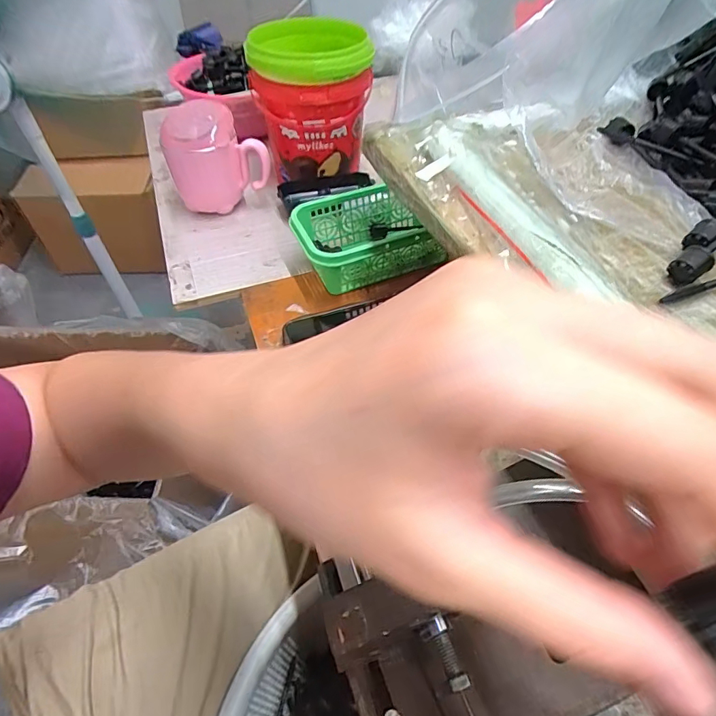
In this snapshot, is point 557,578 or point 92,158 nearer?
point 557,578

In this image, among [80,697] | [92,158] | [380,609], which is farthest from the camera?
[92,158]

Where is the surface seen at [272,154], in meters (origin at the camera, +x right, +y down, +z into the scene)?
(-0.103, -0.246, 0.537)

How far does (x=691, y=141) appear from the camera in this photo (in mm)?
297

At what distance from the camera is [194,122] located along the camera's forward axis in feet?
1.54

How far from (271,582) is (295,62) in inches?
19.73

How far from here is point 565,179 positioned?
0.29 meters

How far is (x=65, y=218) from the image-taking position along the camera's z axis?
1.42 m

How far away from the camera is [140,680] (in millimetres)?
345

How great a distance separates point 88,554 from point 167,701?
1.113 ft

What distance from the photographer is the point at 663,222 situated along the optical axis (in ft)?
0.85

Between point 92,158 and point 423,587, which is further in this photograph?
point 92,158

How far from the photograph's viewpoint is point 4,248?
4.972 ft

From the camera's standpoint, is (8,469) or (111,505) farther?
(111,505)

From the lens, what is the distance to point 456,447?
0.08m

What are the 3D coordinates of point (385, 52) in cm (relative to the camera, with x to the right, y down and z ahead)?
(4.8, -53.3, 76.9)

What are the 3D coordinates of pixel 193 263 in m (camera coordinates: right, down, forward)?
(-0.173, -0.100, 0.471)

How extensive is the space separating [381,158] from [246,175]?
0.22m

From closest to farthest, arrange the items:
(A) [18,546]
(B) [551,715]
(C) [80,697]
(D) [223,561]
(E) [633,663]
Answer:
(E) [633,663], (B) [551,715], (C) [80,697], (D) [223,561], (A) [18,546]

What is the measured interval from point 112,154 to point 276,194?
1.14 meters

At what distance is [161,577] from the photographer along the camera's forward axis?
400 mm

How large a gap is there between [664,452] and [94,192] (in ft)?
5.65

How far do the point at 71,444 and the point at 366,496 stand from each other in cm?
19.4
